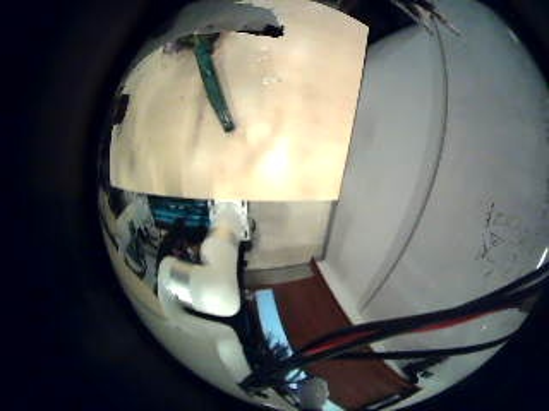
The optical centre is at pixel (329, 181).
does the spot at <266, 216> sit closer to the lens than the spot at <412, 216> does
No.
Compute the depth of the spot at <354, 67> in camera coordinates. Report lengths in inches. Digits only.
13.8
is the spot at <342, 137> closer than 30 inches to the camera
Yes.
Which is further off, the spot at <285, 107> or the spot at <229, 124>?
spot at <285, 107>
